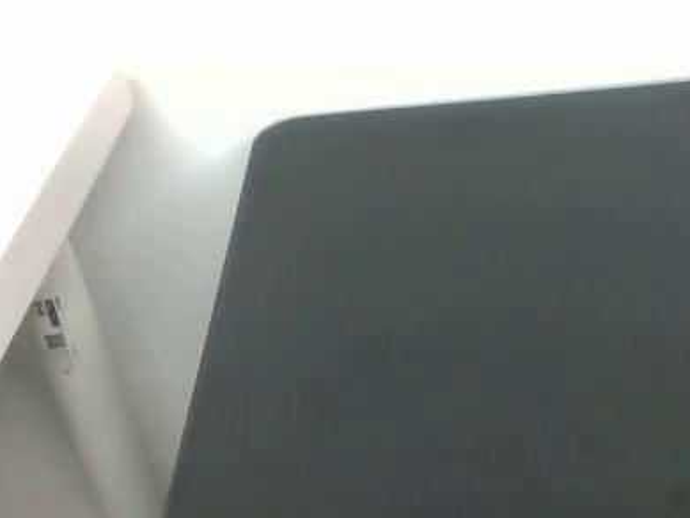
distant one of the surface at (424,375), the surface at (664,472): the surface at (424,375)
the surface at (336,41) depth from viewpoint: 68cm
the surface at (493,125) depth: 64cm
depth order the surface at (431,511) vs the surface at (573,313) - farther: the surface at (573,313)
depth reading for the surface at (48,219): 61cm
